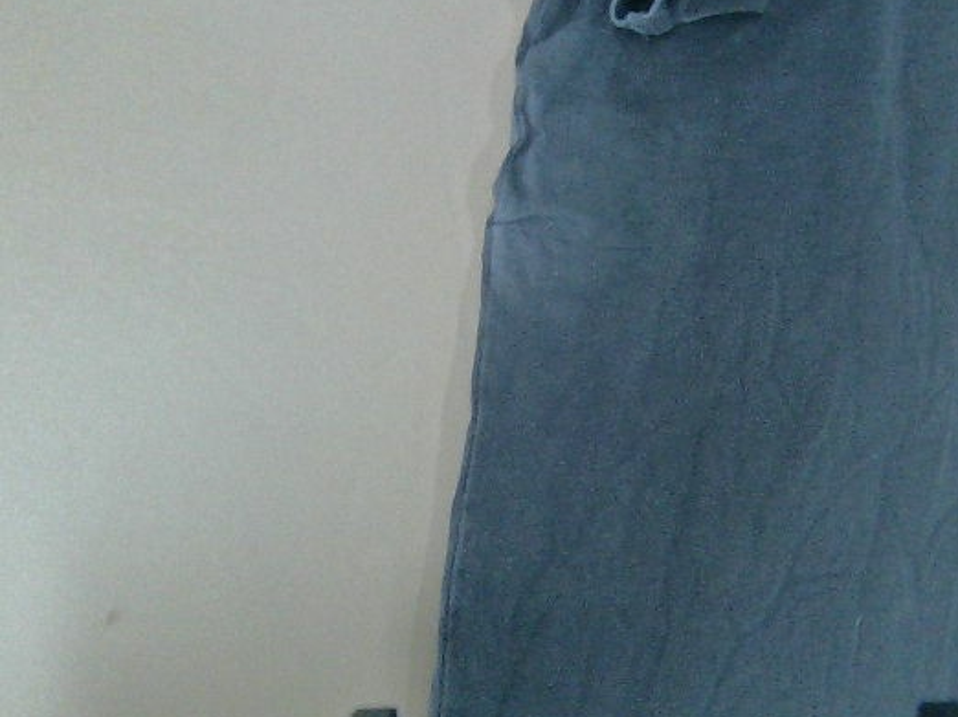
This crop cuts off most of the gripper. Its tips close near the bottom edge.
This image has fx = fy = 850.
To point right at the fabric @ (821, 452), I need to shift 0.066 metres to the right and 0.028 metres up.
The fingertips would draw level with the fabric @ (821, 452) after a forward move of 0.135 metres.
